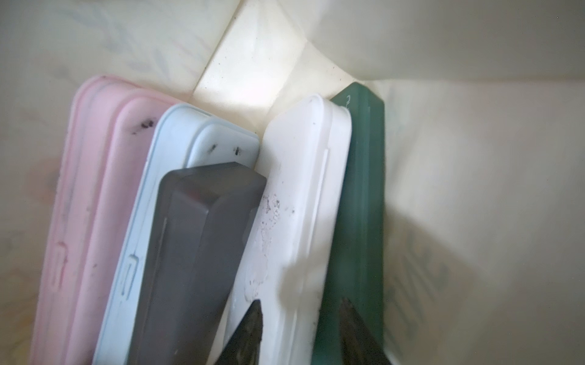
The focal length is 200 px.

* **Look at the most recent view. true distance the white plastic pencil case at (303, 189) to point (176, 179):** 7.2 centimeters.
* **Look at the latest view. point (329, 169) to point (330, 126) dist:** 2.3 centimeters.
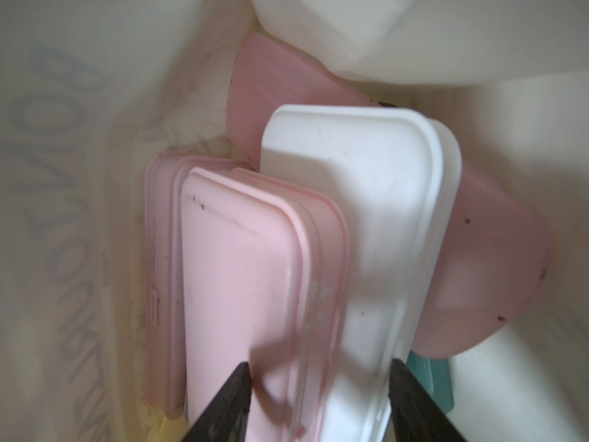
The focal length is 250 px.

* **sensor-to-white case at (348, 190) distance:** 8.6 centimeters.
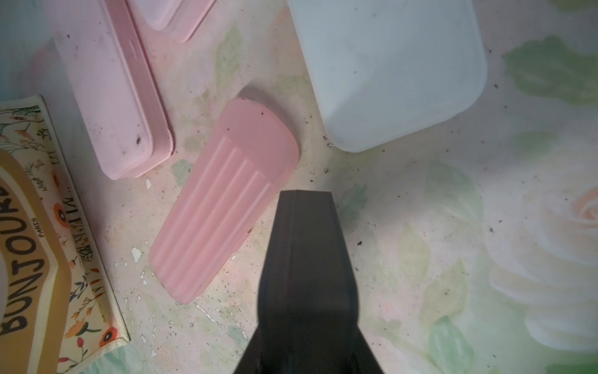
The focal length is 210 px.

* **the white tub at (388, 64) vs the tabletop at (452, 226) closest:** The white tub.
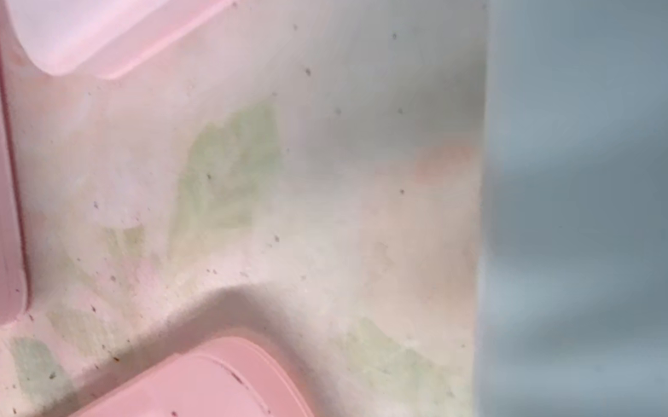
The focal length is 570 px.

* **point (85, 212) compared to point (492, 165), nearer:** Point (492, 165).
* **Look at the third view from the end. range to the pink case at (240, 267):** 9.0 centimeters.
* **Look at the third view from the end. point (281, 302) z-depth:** 7.8 centimeters.
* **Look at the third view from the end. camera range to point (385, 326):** 8.4 centimeters.
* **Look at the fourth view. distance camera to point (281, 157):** 15.9 centimeters.
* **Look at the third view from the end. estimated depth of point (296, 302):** 7.7 centimeters.
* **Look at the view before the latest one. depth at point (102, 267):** 31.1 centimeters.
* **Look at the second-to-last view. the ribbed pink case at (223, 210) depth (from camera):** 19.1 centimeters.
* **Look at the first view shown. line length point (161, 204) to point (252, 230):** 6.3 centimeters.
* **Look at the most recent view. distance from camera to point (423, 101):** 14.6 centimeters.
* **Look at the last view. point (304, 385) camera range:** 16.4 centimeters.
